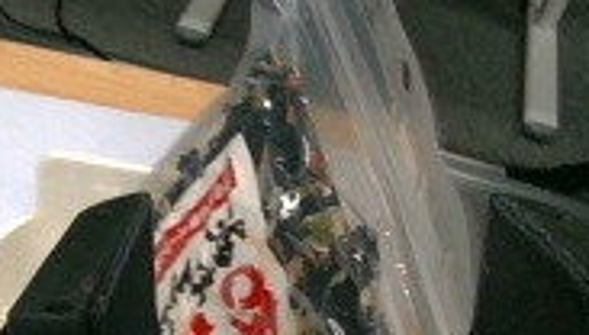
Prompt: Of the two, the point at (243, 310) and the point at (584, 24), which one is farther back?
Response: point at (584, 24)

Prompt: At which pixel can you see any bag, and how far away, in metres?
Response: (300, 304), 0.19 metres

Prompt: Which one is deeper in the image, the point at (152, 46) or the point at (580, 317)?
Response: point at (152, 46)

